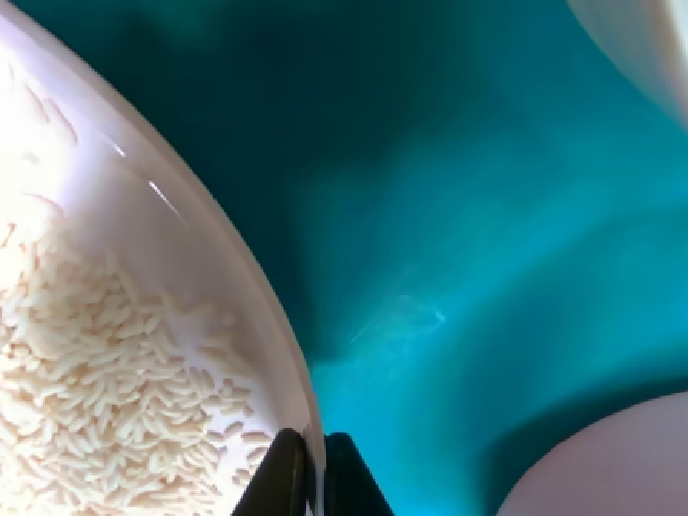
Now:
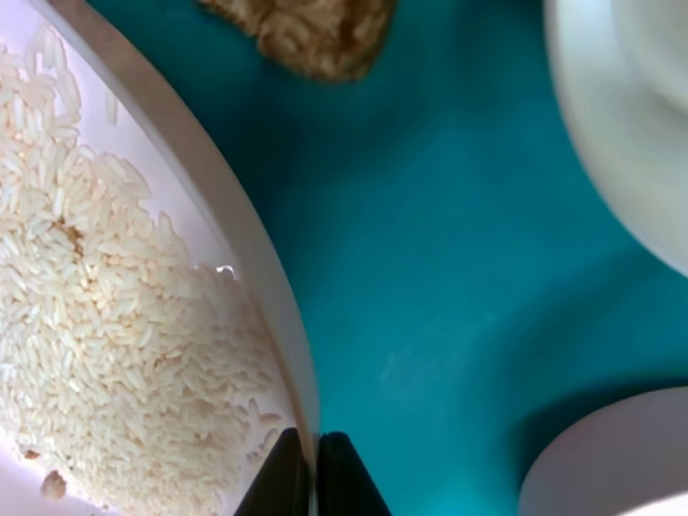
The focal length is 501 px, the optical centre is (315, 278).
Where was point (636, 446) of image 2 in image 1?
[656, 490]
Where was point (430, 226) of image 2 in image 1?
[348, 200]
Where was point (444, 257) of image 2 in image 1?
[372, 243]
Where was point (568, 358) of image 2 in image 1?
[548, 365]
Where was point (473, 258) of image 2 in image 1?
[414, 242]
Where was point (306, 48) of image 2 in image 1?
out of view
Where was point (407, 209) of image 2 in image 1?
[312, 177]
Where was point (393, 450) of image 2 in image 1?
hidden
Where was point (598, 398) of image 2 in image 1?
[585, 411]
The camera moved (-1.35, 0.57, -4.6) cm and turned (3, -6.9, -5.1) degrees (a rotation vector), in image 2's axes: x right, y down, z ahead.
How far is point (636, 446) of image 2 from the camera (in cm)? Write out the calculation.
In image 1: (656, 490)
Lens distortion: small
With the camera's turn undone = (656, 490) rotated by (-3, 6.9, 5.1) degrees = (739, 581)
Disparity in y = 581 − 446 = 135 px
Pixels from centre = 581 − 278 = 303 px
Depth = (focal length × move down − pixels from centre × move ahead) / disparity = (501 × 0.57 − 303 × (-4.6)) / 135 = (285.57 − (-1393.8)) / 135 = 1679.37 / 135 = 12.4 cm
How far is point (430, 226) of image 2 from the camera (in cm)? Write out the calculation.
In image 1: (348, 200)
Lens distortion: small
With the camera's turn undone = (348, 200) rotated by (-3, 6.9, 5.1) degrees = (415, 232)
Disparity in x = 415 − 430 = -15 px
Pixels from centre = 415 − 315 = 100 px
Depth = (focal length × move right − pixels from centre × move ahead) / disparity = (501 × (-1.35) − 100 × (-4.6)) / (-15) = (-676.35 − (-460)) / (-15) = -216.35 / (-15) = 14.4 cm
